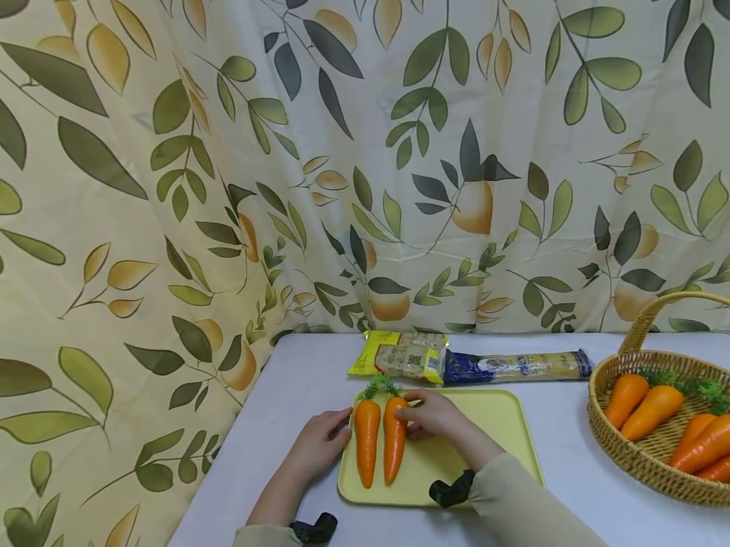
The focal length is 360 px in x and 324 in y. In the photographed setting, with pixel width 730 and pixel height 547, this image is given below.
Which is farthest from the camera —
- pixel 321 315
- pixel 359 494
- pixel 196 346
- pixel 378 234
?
pixel 321 315

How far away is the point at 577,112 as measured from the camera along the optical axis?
0.54m

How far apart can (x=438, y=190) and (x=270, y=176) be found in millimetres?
308

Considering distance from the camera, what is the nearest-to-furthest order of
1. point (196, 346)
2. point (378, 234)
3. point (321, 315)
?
point (196, 346)
point (378, 234)
point (321, 315)

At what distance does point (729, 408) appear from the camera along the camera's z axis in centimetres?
54.5

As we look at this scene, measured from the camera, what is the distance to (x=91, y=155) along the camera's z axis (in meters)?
0.42

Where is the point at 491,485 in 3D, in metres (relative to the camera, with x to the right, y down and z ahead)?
(0.153, 0.285, 0.434)

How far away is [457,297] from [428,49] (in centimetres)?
50.2

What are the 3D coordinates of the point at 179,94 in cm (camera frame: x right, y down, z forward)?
(-24.5, -26.4, 49.9)

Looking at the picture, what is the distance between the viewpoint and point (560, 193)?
611mm

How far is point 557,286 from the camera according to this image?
0.70 meters

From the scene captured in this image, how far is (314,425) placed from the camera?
61.4 cm

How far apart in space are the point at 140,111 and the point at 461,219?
1.720 ft

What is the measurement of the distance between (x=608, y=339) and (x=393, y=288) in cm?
47.4

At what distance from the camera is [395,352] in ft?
2.45

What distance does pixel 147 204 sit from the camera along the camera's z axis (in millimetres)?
483

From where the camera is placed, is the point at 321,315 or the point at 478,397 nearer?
the point at 478,397

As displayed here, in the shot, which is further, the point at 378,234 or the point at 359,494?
the point at 378,234

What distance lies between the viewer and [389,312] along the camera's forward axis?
0.82 m

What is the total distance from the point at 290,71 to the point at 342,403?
2.199ft

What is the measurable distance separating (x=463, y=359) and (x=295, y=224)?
44.5 cm

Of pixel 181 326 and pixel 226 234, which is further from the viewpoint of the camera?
pixel 226 234

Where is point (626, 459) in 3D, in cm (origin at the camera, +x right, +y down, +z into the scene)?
(37.8, 29.9, 50.6)
